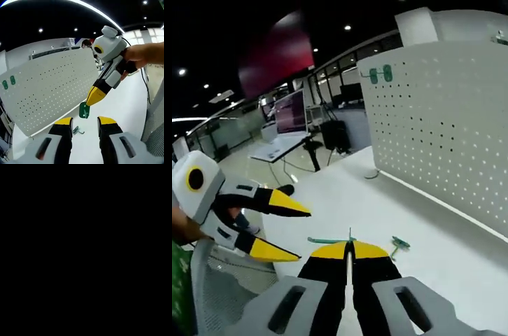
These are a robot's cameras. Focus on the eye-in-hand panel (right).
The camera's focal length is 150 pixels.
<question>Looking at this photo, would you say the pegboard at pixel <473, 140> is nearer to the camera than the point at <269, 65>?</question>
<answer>Yes</answer>
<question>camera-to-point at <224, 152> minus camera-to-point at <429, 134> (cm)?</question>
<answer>441.6</answer>
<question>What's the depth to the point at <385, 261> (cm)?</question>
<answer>6.9</answer>
